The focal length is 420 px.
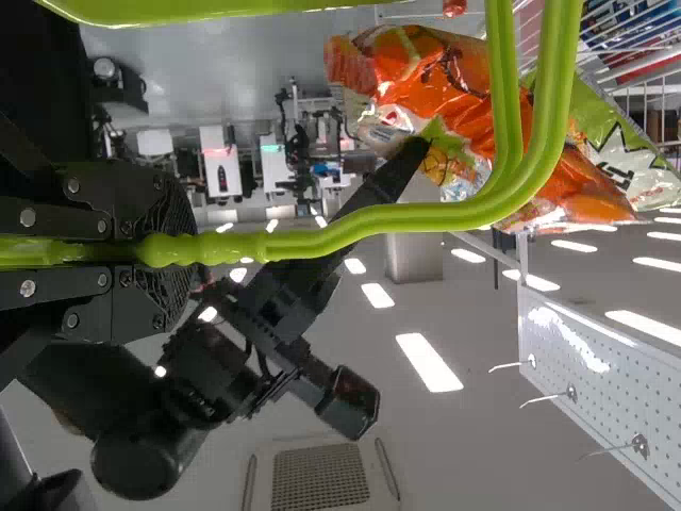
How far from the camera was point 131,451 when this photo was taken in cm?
32.8

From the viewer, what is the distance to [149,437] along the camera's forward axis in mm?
329

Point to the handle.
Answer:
(319, 235)

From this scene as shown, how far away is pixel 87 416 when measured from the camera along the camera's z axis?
0.345 meters

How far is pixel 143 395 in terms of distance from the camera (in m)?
0.354

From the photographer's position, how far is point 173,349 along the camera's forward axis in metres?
0.329

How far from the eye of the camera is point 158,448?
1.072 ft

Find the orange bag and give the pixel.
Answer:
(459,96)

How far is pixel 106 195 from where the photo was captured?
0.134 metres

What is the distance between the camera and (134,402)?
0.350 metres
